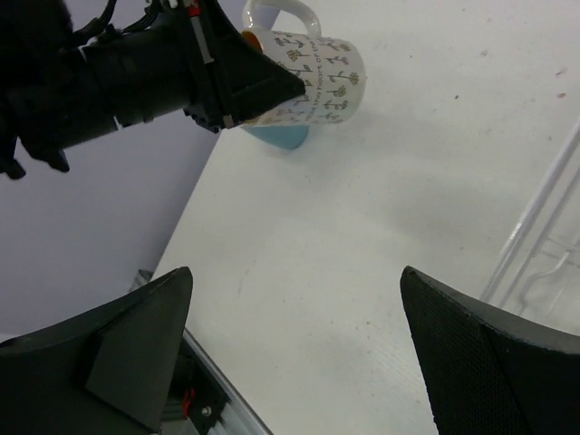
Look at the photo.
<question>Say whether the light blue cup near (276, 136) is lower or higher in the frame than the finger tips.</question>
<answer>Higher</answer>
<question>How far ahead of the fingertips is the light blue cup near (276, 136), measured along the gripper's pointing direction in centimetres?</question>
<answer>36.9 centimetres</answer>
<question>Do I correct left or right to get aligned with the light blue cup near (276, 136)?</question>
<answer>Left</answer>
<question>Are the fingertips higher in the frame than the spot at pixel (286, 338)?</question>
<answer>Yes</answer>
